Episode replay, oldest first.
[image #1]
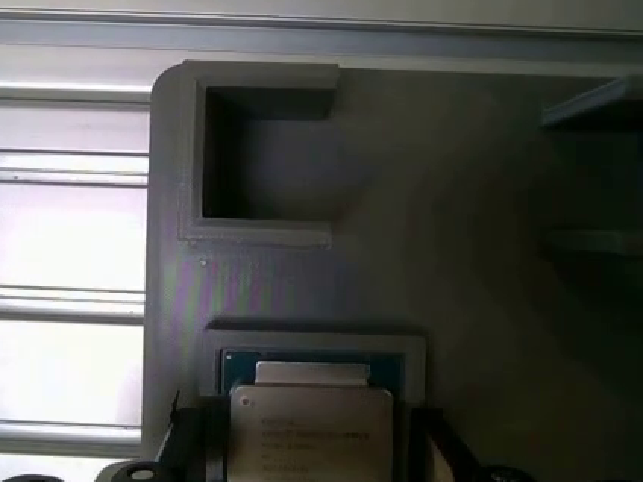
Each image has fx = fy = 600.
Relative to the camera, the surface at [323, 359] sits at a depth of 15.5 centimetres.
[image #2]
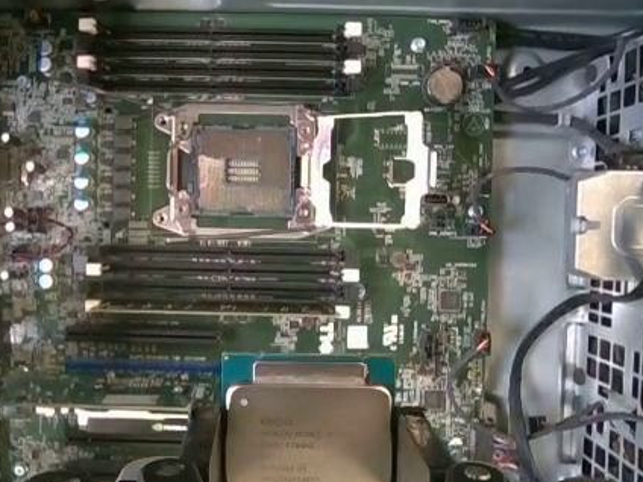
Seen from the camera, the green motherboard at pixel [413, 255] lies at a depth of 35.6 centimetres.
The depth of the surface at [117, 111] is 33.7 centimetres.
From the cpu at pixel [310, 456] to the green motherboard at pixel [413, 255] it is 21.3 centimetres.
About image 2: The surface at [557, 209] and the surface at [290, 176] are 16.4 centimetres apart.
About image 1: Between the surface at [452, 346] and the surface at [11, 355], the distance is 12.6 centimetres.
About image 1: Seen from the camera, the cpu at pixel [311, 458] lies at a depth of 15.2 centimetres.
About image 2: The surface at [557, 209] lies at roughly 37.7 centimetres from the camera.
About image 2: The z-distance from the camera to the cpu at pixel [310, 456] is 15.5 centimetres.
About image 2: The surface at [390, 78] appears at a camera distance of 35.2 centimetres.
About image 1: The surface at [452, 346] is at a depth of 16.9 centimetres.
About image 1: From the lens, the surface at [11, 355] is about 16.6 centimetres away.
